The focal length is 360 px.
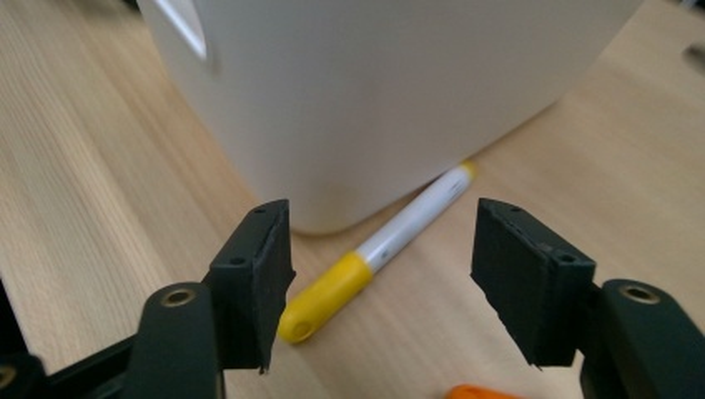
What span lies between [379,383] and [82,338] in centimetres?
12.4

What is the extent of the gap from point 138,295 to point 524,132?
245mm

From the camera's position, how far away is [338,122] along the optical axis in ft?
0.389

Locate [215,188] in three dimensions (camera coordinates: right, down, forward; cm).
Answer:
(-7.3, -0.6, 19.2)

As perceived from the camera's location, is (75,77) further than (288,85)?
Yes

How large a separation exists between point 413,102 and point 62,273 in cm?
16.8

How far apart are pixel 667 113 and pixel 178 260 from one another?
13.97 inches

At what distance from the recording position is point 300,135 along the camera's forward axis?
122 mm

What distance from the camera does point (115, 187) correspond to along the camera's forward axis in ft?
0.608

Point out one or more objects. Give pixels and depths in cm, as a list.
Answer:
- yellow marker (378, 250): 17.0 cm

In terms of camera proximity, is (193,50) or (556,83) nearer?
(193,50)

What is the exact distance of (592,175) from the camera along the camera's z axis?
231mm

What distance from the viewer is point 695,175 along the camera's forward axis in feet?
0.796

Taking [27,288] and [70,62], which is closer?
[27,288]

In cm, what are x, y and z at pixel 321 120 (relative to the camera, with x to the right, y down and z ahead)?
(-1.0, -2.6, 11.7)

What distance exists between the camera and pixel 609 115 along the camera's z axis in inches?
10.49

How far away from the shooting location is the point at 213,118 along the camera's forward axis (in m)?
0.168

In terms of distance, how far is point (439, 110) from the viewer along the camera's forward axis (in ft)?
0.484
